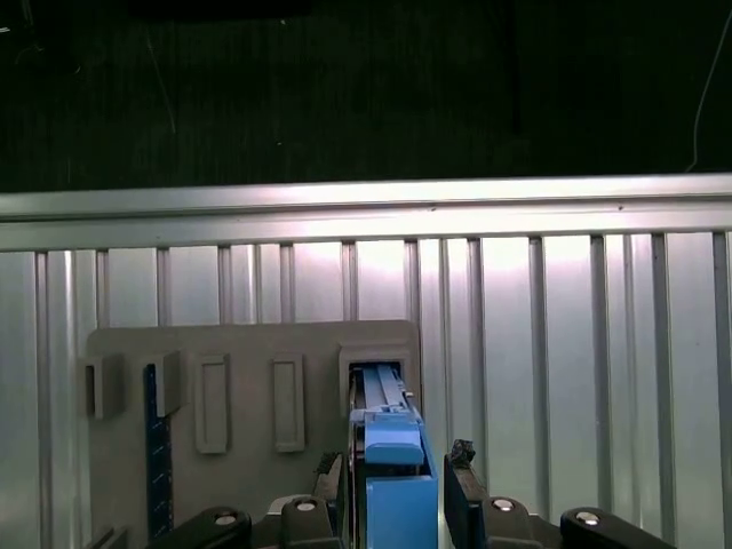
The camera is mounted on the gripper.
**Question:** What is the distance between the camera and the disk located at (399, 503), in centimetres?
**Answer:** 12.8 cm

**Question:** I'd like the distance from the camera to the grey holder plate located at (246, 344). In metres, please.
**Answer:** 0.278 m

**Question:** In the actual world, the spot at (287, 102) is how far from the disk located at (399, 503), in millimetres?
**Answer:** 1103 mm

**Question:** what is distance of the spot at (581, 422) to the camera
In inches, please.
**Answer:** 11.3 in

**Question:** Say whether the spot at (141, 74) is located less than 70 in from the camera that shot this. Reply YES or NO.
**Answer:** YES

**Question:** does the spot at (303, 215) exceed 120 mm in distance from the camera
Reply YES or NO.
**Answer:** YES

